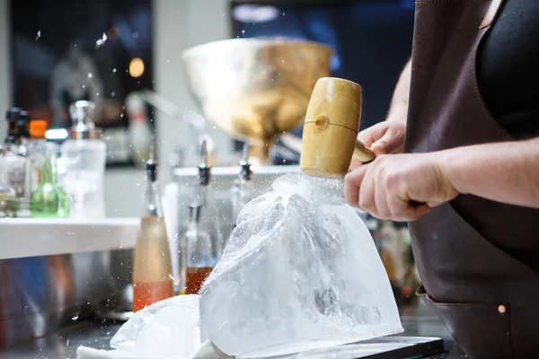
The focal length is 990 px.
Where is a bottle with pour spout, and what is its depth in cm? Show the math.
Pixel: (151, 245)
Opposite edges: (149, 304), (153, 139)
Span in pixels = sqrt((153 - 149)**2 + (304 - 139)**2) = 165 px
Actual span ~ 32.0 cm
Distance = focal length * actual span / span in pixels = 990 * 32.0 / 165 = 192.0 cm
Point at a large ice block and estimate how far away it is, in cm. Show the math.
Pixel: (296, 276)
Opposite edges: (201, 332), (368, 233)
Span in pixels = sqrt((368 - 201)**2 + (332 - 233)**2) = 194 px
Actual span ~ 27.8 cm
Distance = focal length * actual span / span in pixels = 990 * 27.8 / 194 = 141.9 cm
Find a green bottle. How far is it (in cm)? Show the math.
Pixel: (49, 192)
Opposite edges: (48, 151), (49, 217)
Span in pixels = sqrt((49 - 48)**2 + (217 - 151)**2) = 66 px
Actual span ~ 13.8 cm
Distance = focal length * actual span / span in pixels = 990 * 13.8 / 66 = 207.0 cm
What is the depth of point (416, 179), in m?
1.342
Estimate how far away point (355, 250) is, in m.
1.483
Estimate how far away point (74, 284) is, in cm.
190.6
